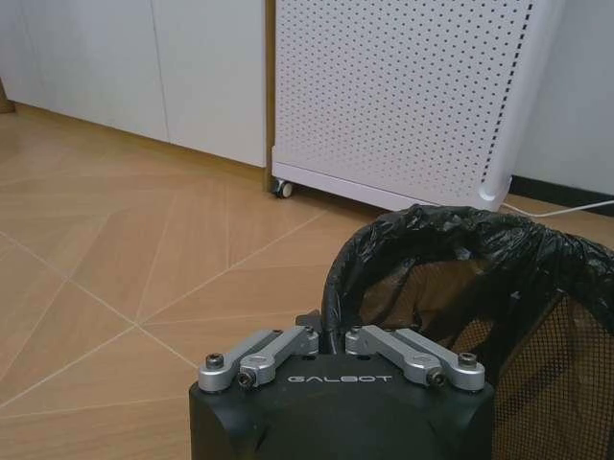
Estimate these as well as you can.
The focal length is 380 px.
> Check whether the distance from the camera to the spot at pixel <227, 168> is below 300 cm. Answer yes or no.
yes
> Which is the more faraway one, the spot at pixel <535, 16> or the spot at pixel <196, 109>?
the spot at pixel <196, 109>
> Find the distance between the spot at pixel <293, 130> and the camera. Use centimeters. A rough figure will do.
94 cm
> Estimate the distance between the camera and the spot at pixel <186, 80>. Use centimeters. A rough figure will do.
107 cm
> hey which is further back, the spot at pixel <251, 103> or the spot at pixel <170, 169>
the spot at pixel <170, 169>
